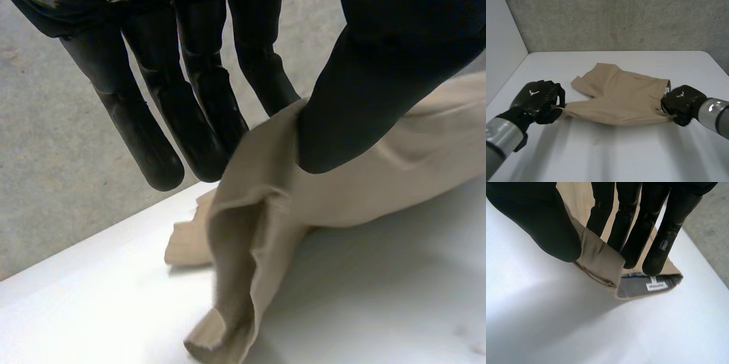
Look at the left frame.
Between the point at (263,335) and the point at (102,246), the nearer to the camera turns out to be the point at (263,335).
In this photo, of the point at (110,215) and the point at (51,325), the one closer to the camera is the point at (51,325).
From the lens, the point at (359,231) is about 37.1 cm away.
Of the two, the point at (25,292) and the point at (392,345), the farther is the point at (25,292).
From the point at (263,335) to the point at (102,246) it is 46.2 cm.
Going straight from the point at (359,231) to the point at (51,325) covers 43.6 cm.
